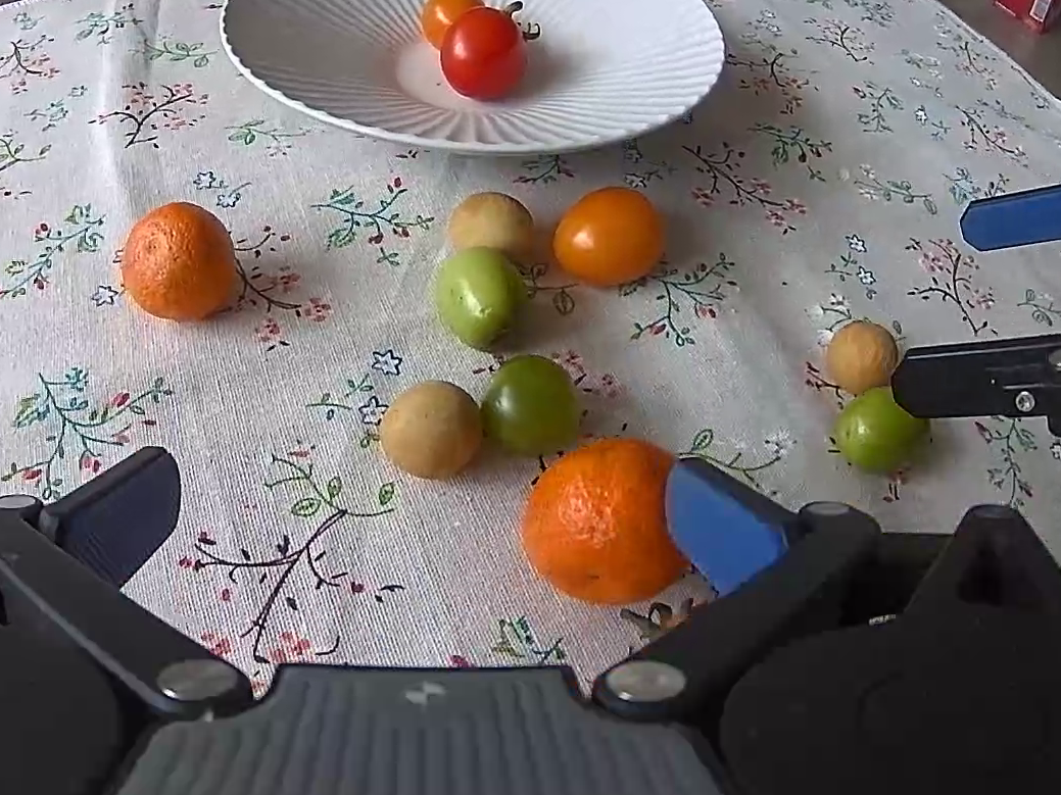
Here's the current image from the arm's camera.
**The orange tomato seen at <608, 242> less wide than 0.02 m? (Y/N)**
N.

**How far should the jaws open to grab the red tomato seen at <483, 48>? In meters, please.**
0.033

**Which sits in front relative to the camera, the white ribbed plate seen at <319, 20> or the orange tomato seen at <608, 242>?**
orange tomato

